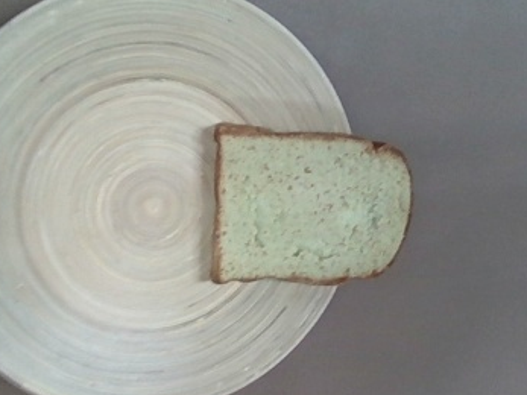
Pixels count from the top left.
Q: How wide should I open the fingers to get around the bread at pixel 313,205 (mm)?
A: 141 mm
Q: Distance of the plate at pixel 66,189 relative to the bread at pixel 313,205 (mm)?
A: 174 mm
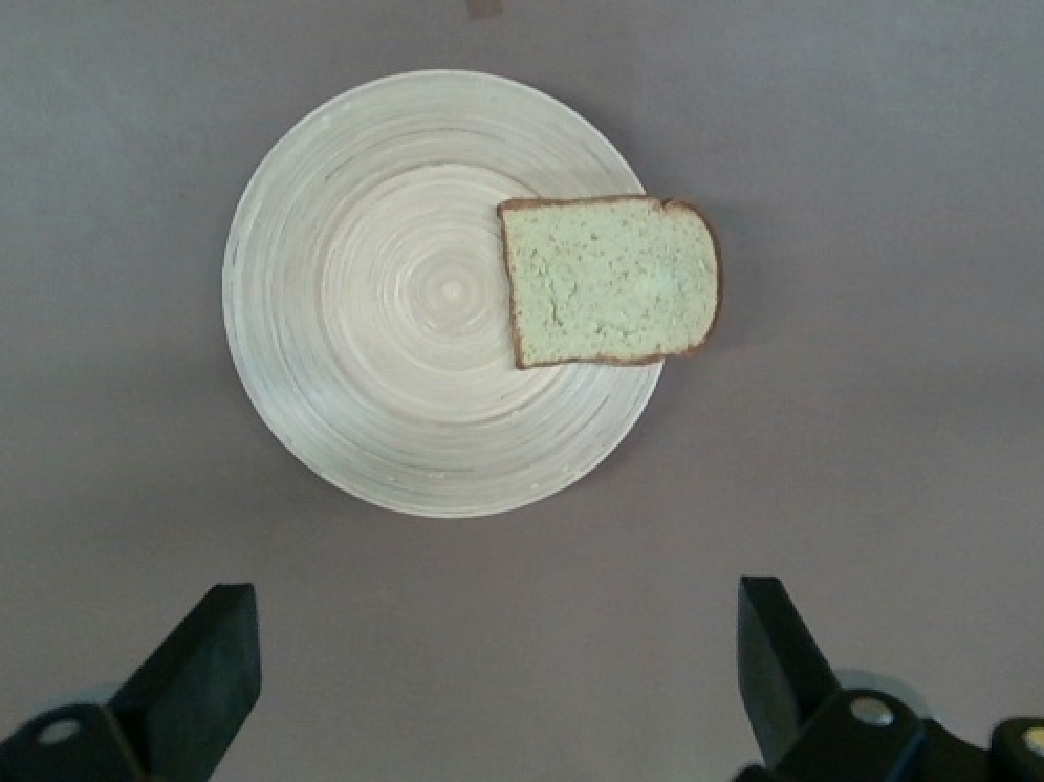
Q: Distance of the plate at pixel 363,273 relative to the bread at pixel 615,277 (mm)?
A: 178 mm
